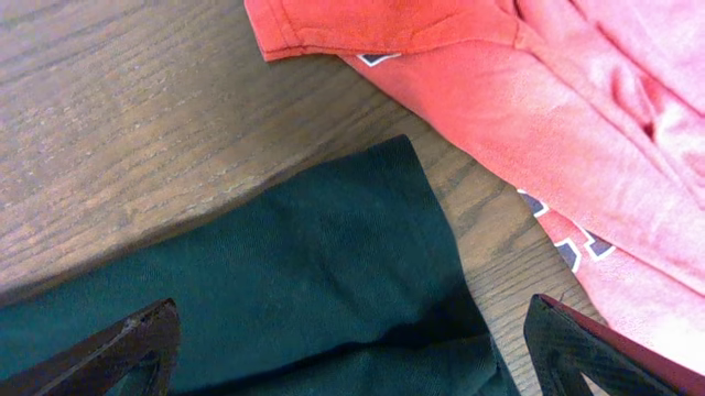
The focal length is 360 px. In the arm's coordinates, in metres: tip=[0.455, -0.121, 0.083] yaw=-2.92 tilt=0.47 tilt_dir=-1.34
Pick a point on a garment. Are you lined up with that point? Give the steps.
Garment: at (314, 284)
Where the gripper would land: (350, 272)
Error right in the picture ≈ -0.018 m
Error up in the picture ≈ -0.006 m
Picture right, in the arm's axes = (cos(yaw), sin(yaw)) = (cos(-2.92), sin(-2.92)) = (-0.976, -0.220)
Picture up, in the arm's axes = (-sin(yaw), cos(yaw)) = (0.220, -0.976)
Move = error right × picture right + error up × picture up = -0.018 × (-0.976, -0.220) + (-0.006) × (0.220, -0.976) = (0.016, 0.010) m
Target = tip + move = (0.455, -0.121) + (0.016, 0.010) = (0.471, -0.111) m
Length of the move = √(0.016² + 0.010²) = 0.019 m
Lined up (within 0.02 m)? 0.019 < 0.02, so yes
